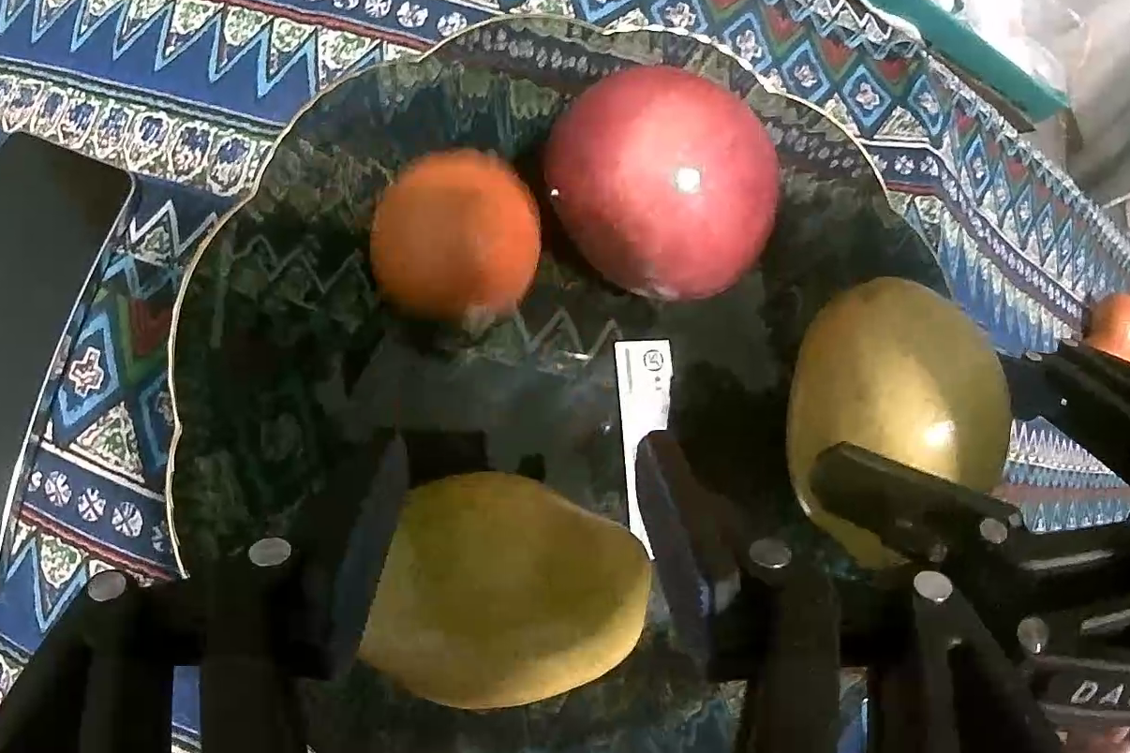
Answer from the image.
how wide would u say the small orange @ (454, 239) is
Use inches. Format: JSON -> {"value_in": 1.9}
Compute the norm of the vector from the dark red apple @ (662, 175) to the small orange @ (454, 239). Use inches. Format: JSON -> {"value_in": 2.2}
